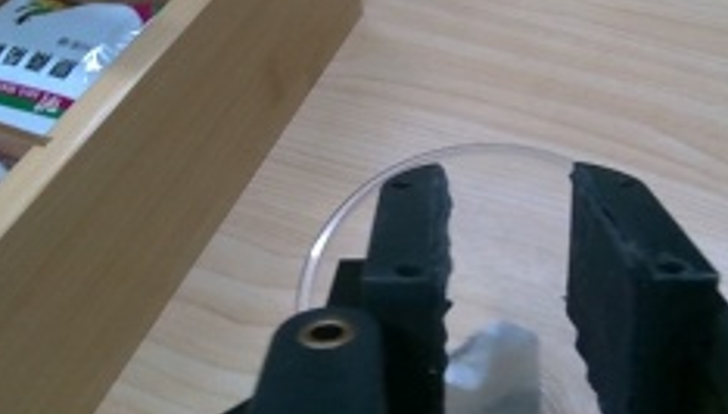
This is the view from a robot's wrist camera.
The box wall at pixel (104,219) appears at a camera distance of 7.9 inches.
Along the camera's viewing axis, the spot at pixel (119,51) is 8.4 inches out.
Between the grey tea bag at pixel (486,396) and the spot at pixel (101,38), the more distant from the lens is the spot at pixel (101,38).
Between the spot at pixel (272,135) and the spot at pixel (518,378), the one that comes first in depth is the spot at pixel (518,378).
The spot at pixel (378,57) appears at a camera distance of 11.6 inches.
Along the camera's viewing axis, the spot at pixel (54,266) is 7.4 inches out.
